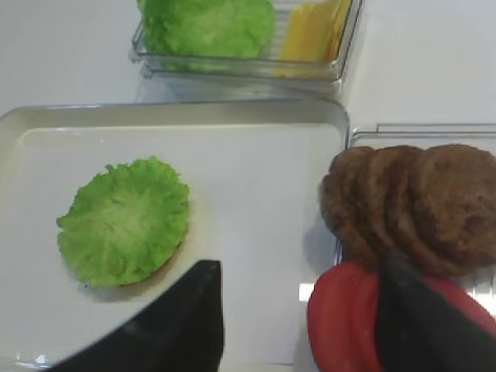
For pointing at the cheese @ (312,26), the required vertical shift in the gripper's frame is up.
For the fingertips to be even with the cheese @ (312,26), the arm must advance 376 mm.
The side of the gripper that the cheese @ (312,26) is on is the right.
